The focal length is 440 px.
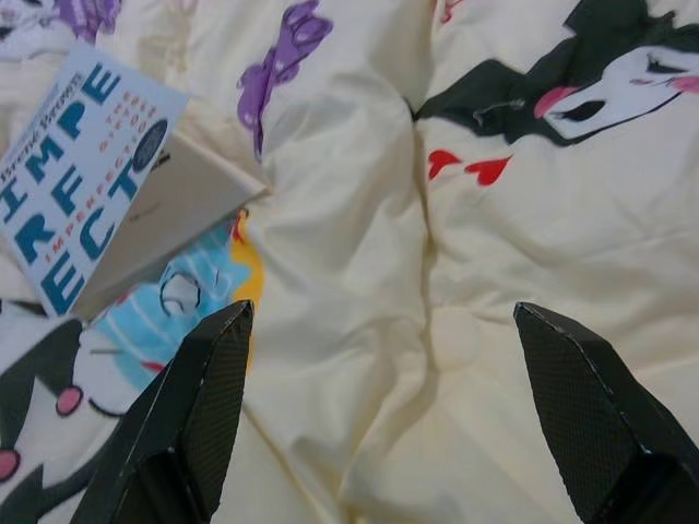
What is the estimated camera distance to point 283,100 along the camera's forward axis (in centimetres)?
28.9

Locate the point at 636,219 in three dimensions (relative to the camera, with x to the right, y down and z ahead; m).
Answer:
(0.135, -0.018, 0.213)

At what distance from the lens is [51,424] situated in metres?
0.170

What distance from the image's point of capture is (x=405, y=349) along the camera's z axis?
20.5cm

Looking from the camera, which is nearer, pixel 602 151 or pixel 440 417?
pixel 440 417

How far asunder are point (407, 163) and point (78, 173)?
21.7 cm

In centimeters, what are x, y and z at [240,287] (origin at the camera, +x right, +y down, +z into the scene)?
(-5.6, 1.5, 23.0)

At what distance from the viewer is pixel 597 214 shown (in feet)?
0.729

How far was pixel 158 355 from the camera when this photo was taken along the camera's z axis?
0.200m

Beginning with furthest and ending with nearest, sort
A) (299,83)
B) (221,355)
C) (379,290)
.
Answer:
1. (299,83)
2. (379,290)
3. (221,355)

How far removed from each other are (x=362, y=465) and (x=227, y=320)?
0.318 feet

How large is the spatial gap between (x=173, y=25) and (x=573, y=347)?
0.498 meters

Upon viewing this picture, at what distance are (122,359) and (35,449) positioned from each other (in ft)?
0.141

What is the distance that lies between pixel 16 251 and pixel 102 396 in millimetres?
178

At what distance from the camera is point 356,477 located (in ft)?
0.532

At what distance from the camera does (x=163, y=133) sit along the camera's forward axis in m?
0.258

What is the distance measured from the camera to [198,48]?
1.424 ft

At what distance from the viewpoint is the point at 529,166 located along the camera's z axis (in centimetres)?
25.7

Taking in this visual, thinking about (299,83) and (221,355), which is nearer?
(221,355)

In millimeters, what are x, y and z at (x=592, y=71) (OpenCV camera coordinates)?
(160, -123, 296)

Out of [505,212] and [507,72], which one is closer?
[505,212]

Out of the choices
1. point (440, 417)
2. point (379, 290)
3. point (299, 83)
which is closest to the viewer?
point (440, 417)

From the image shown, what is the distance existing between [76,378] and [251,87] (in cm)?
24.4
